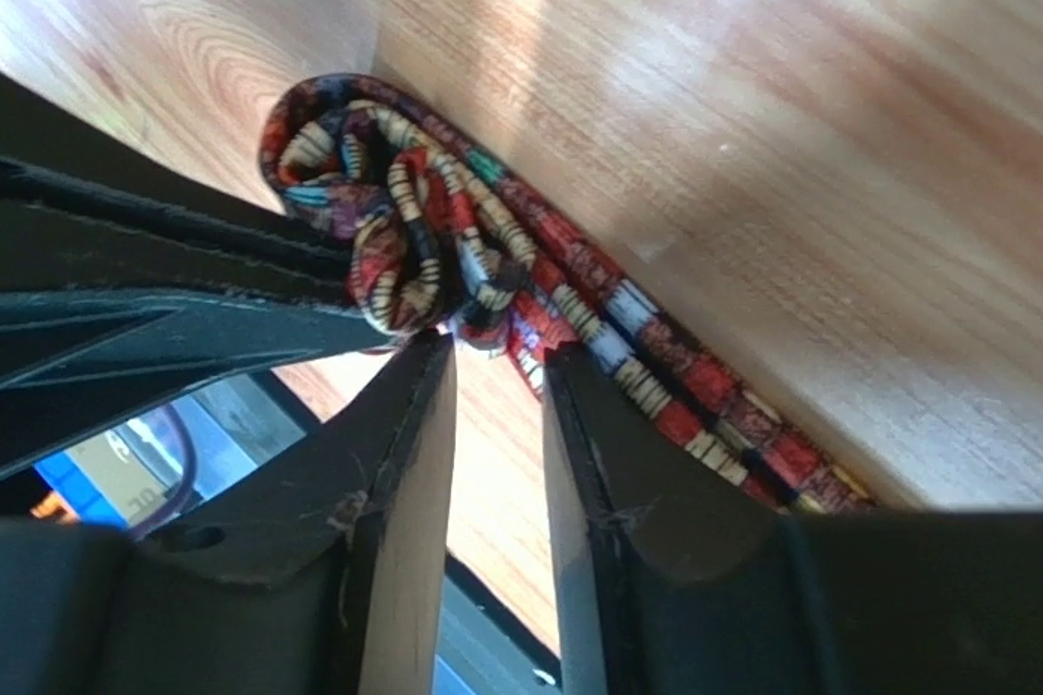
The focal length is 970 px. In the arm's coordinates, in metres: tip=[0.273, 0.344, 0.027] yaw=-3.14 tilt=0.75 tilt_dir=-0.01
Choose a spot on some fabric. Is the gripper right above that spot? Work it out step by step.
Fabric: at (474, 262)
Going straight down, the gripper lands at: (495, 346)
Offset right in the picture ≈ -0.003 m
Offset up in the picture ≈ 0.018 m
Picture right, in the arm's axes = (cos(yaw), sin(yaw)) = (cos(-3.14), sin(-3.14)) = (-1.000, -0.002)
Picture up, in the arm's axes = (-sin(yaw), cos(yaw)) = (0.002, -1.000)
Move = offset right × picture right + offset up × picture up = -0.003 × (-1.000, -0.002) + 0.018 × (0.002, -1.000) = (0.003, -0.018) m
Target = tip + move = (0.273, 0.344) + (0.003, -0.018) = (0.276, 0.326) m
Length of the move = √(0.003² + (-0.018)²) = 0.018 m
Lined up (within 0.02 m)? 0.018 < 0.02, so yes
